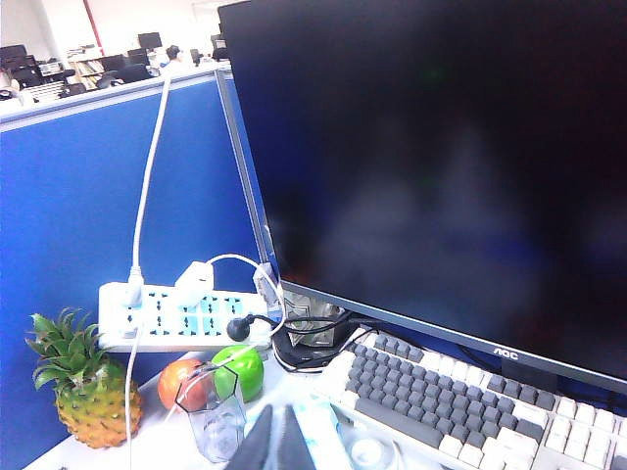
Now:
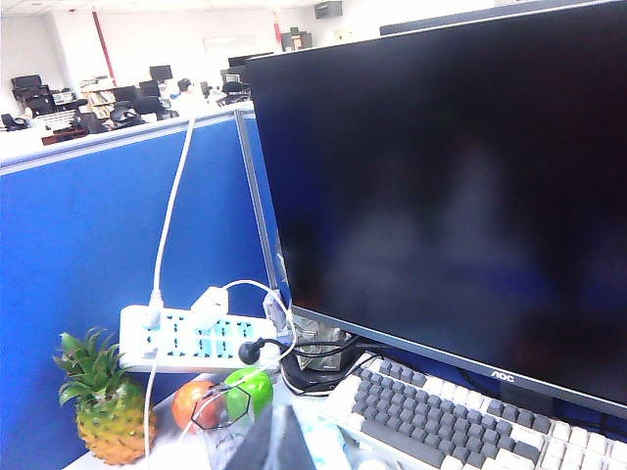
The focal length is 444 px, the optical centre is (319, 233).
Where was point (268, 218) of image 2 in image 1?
[254, 188]
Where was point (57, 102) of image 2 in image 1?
[44, 73]
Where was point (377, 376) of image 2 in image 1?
[372, 351]
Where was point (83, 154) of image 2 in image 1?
[48, 119]
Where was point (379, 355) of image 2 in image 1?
[374, 330]
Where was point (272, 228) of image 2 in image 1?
[258, 198]
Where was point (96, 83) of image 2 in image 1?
[83, 53]
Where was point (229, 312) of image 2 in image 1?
[215, 288]
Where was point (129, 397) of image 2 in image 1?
[111, 378]
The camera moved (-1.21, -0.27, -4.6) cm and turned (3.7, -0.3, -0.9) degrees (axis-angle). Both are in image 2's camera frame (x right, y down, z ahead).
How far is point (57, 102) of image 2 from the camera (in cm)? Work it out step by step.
Same point in image 1: (44, 73)
Lens distortion: small
With the camera's turn undone = (44, 73) rotated by (-3.7, 0.3, 0.9) degrees = (55, 101)
Parallax in x = 55 - 57 = -2 px, too small to triangulate
Depth by eye: about 572.1 cm
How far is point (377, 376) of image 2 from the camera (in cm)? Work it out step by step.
Same point in image 1: (372, 351)
Lens distortion: small
With the camera's turn undone = (372, 351) rotated by (-3.7, 0.3, 0.9) degrees = (373, 383)
Parallax in y = 383 - 376 = 7 px, too small to triangulate
Depth by eye: about 69.8 cm
